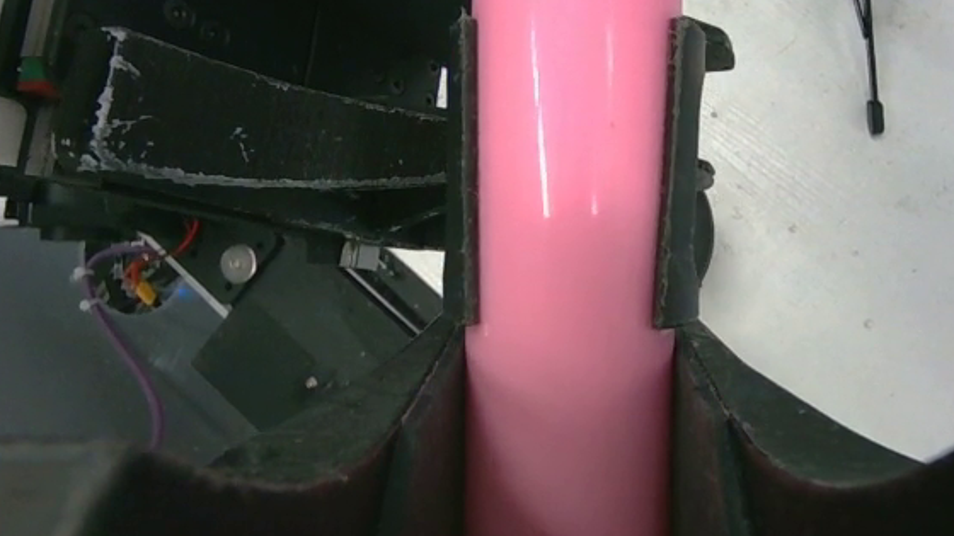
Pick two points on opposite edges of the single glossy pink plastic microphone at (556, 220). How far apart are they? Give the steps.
True size ≈ 2.5 cm
Opposite edges: (479, 219), (658, 222)
Apparent size = sqrt((658 - 479)^2 + (222 - 219)^2) = 179 px
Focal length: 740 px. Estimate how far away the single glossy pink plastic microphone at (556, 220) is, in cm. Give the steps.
Distance = focal length * true size / apparent size = 740 * 2.5 / 179 = 10.3 cm
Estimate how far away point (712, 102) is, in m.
0.51
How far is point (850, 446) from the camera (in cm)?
7.6
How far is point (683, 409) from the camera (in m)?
0.10
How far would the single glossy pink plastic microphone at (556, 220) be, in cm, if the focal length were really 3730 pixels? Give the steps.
Distance = focal length * true size / apparent size = 3730 * 2.5 / 179 = 52.1 cm
